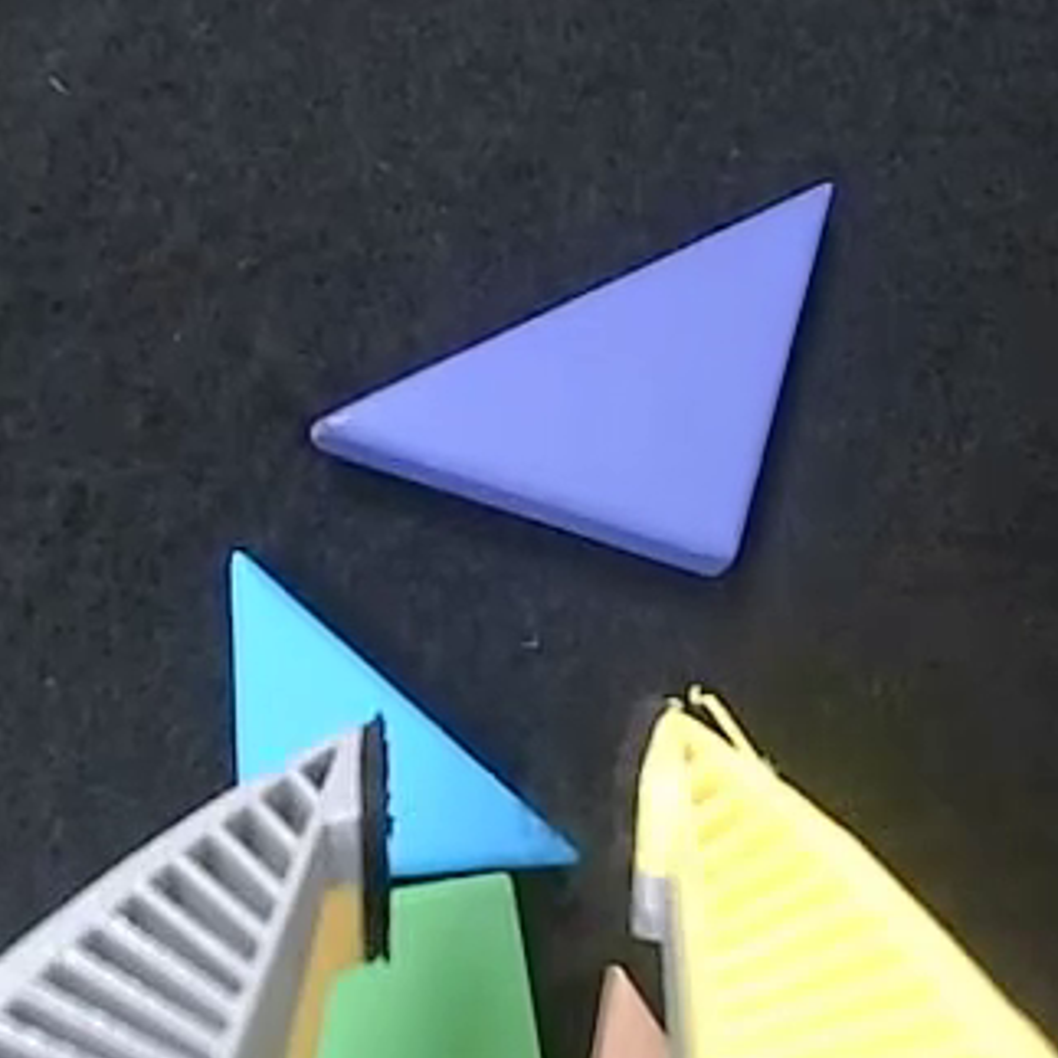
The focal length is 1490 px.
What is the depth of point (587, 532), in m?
0.16
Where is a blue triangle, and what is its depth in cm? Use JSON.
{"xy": [302, 686], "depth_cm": 15.2}
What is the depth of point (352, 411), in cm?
16.1
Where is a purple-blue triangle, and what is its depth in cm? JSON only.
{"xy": [607, 417], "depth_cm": 16.2}
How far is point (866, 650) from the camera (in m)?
0.17
